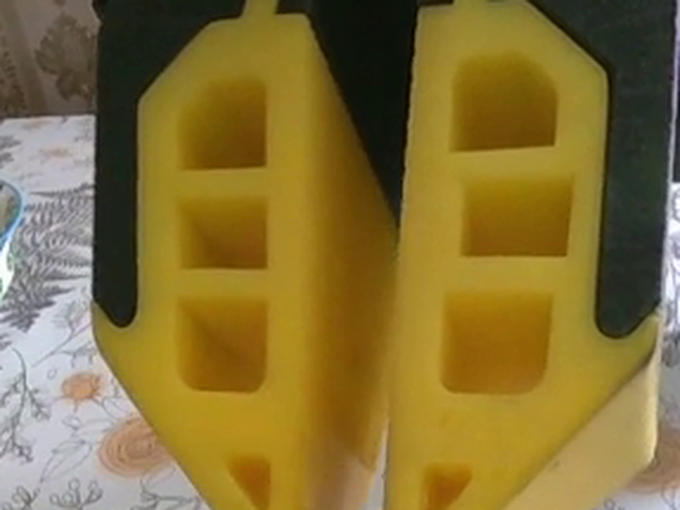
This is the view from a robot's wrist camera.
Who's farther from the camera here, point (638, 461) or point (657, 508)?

point (657, 508)

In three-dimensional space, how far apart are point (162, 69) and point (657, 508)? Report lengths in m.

My estimate is 0.280 m.

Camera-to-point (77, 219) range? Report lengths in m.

It's roughly 0.568 m from the lens.

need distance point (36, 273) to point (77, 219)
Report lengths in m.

roughly 0.060 m

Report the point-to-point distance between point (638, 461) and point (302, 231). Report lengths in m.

About 0.045 m.

